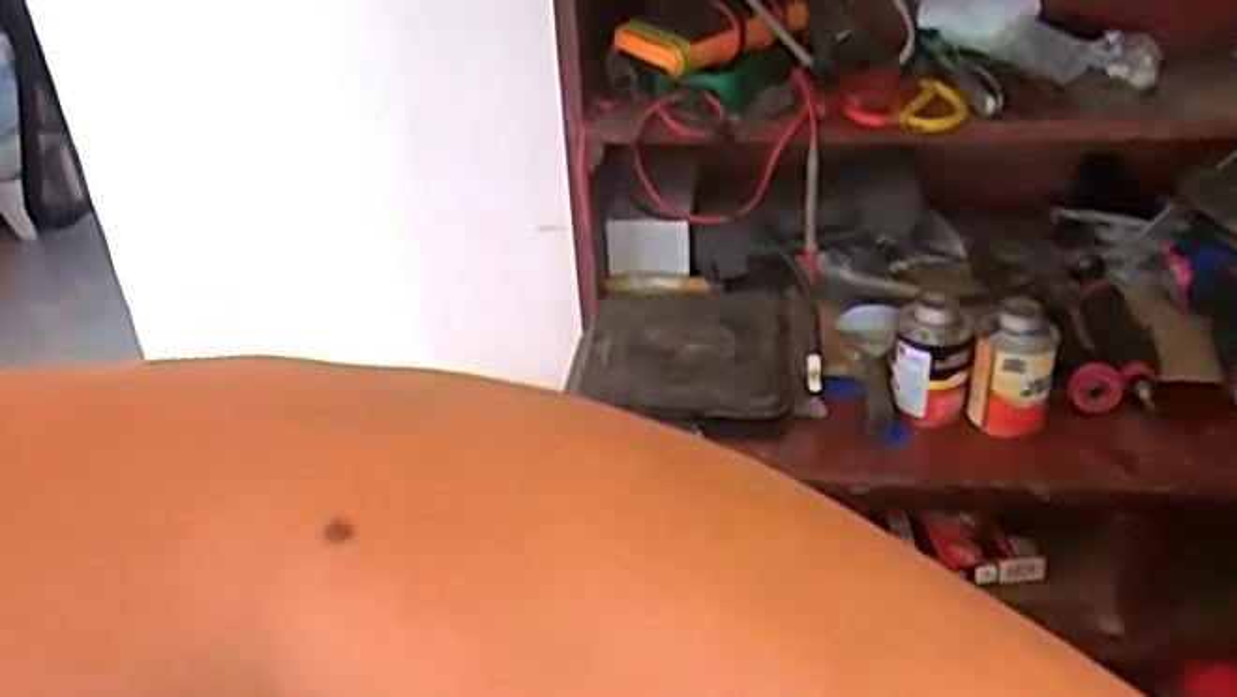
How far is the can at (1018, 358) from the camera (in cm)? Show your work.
Opposite edges: (1025, 295), (999, 437)
True size ≈ 12.2 cm
Size in pixels = sqrt((1025 - 999)^2 + (437 - 295)^2) = 144 px
Focal length ≈ 1160 px
Distance = focal length * true size / size in pixels = 1160 * 12.2 / 144 = 98.3 cm
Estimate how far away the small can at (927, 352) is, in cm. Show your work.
Opposite edges: (940, 293), (922, 428)
True size ≈ 11.7 cm
Size in pixels = sqrt((940 - 922)^2 + (428 - 293)^2) = 136 px
Distance = focal length * true size / size in pixels = 1160 * 11.7 / 136 = 99.8 cm
